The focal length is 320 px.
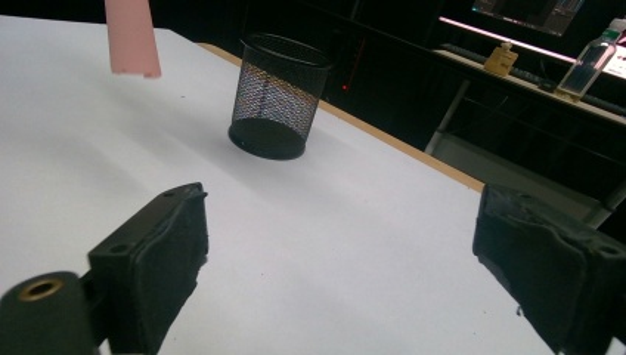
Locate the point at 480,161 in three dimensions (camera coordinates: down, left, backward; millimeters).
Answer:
(-77, -850, -1616)

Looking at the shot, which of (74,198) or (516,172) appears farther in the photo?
(516,172)

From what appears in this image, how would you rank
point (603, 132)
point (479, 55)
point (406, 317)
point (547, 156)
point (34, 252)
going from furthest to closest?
point (547, 156)
point (479, 55)
point (603, 132)
point (406, 317)
point (34, 252)

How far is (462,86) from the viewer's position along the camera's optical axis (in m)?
1.50

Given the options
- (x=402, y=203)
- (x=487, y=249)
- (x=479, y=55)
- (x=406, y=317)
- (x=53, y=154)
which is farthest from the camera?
(x=479, y=55)

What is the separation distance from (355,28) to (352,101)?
2.420ft

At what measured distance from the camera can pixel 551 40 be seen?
130.7cm

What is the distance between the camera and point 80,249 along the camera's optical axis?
17.3 cm

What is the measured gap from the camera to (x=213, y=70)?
498mm

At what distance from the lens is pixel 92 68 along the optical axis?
368mm

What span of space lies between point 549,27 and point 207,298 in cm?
166.2

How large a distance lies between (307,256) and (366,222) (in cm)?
7.5

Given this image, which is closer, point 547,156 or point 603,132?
point 603,132

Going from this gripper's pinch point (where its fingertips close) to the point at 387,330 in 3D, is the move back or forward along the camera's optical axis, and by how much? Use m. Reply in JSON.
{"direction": "forward", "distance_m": 0.076}

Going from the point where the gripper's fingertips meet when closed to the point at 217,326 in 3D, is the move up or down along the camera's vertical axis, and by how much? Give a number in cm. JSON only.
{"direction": "down", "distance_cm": 6.8}

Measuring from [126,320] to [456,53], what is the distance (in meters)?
1.55

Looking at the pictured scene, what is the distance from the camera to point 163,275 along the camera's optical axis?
0.217 feet

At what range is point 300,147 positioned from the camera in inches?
13.00

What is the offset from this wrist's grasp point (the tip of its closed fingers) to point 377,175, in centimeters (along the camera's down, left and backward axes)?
(-0.9, -6.3, -24.3)

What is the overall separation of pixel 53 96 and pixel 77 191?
14.8 cm

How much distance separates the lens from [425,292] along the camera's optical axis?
22.4cm

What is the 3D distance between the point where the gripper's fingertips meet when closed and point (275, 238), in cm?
12.4

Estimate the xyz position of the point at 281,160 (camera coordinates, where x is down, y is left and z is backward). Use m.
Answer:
(-0.017, 0.031, -0.321)

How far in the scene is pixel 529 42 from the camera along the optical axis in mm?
1343

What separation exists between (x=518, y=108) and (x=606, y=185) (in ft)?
1.59

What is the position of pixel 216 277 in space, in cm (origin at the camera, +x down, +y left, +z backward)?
(5.7, 5.5, -18.4)

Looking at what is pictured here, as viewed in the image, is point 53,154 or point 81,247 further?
point 53,154
